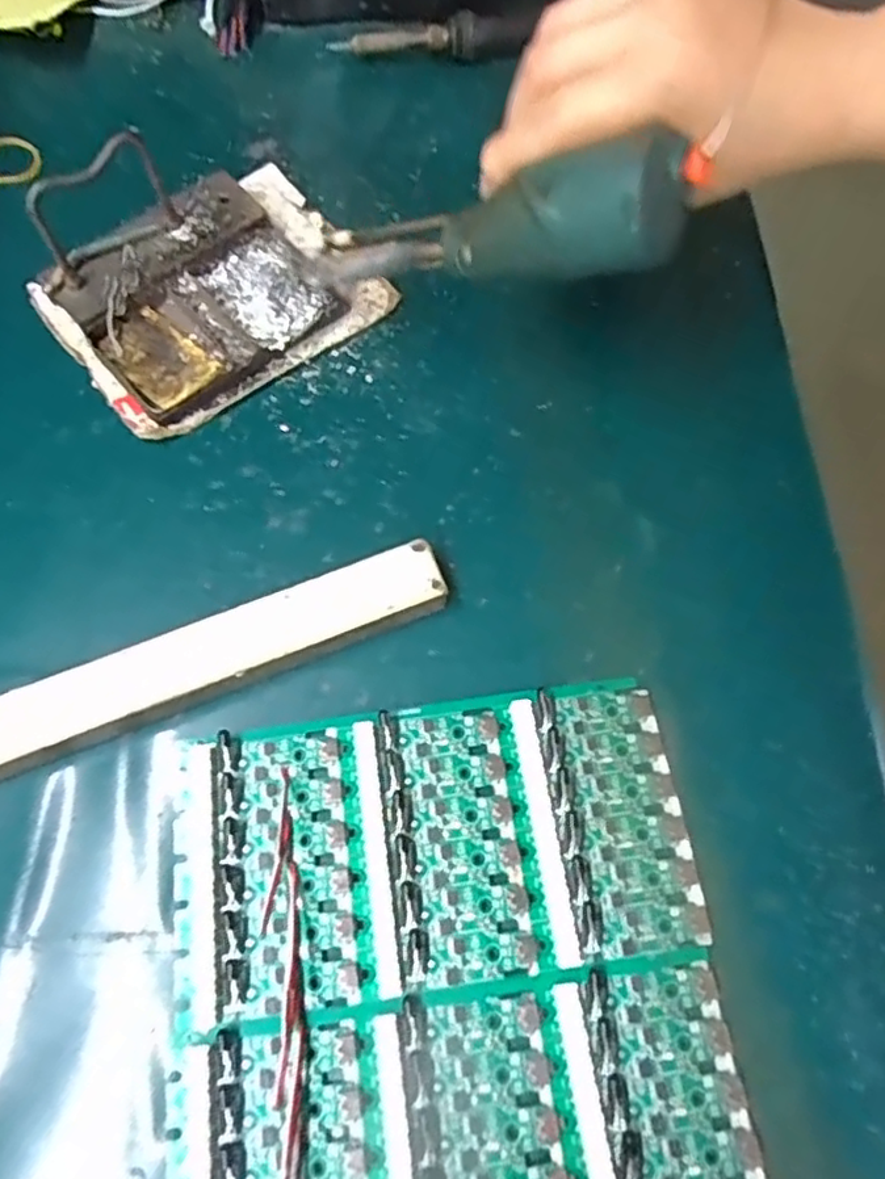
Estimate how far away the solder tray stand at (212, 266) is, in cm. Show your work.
Edges: (57, 342), (300, 192)
True span across the line of sight ≈ 13.9 cm
Span in pixels = √((300 - 57)² + (342 - 192)²) = 286 px
Focal length ≈ 750 px
Distance = focal length · true span / span in pixels = 750 · 13.9 / 286 = 36.5 cm
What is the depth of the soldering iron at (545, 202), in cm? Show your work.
Edges: (327, 279), (712, 161)
True span across the line of sight ≈ 16.5 cm
Span in pixels = √((712 - 327)² + (279 - 161)²) = 403 px
Distance = focal length · true span / span in pixels = 750 · 16.5 / 403 = 30.7 cm
